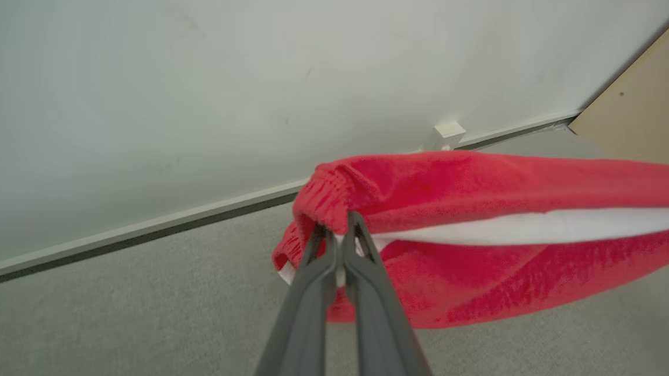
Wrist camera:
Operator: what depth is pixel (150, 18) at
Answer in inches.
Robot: ~9.1 in
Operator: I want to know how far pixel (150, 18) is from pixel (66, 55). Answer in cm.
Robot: ~7.5 cm
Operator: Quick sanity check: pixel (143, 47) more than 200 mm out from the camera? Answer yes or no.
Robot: yes
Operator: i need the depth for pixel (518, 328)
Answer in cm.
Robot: ~25.2 cm
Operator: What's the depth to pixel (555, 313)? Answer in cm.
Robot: ~26.9 cm
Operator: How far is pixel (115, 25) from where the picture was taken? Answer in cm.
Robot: ~22.2 cm
